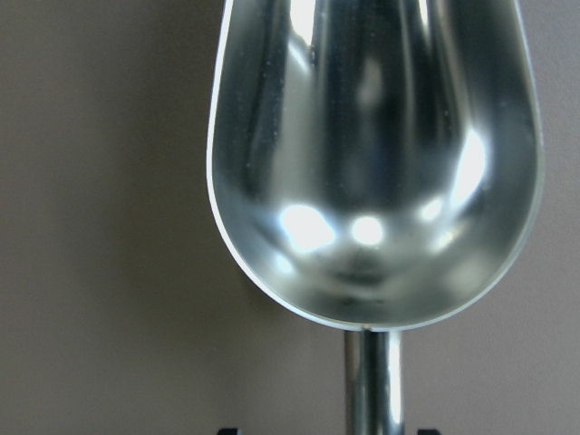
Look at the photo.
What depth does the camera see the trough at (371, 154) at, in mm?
139
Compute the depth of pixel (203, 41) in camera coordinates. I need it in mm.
150
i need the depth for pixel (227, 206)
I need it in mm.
124
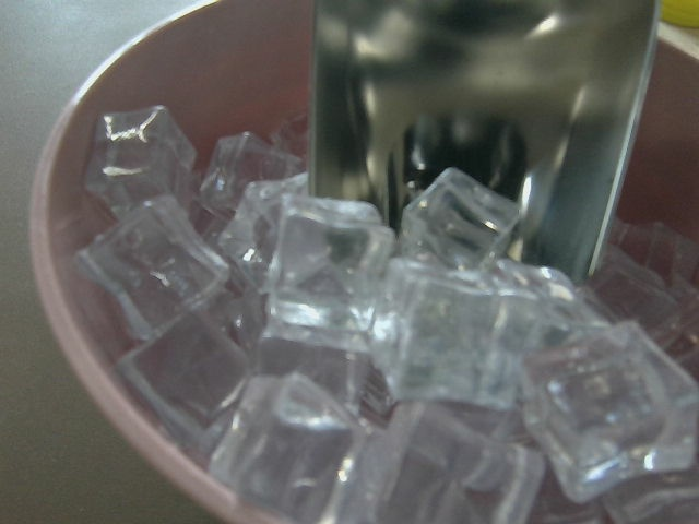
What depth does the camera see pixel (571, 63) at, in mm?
156
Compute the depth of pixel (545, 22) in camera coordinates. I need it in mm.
153
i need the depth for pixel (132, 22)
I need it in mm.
337
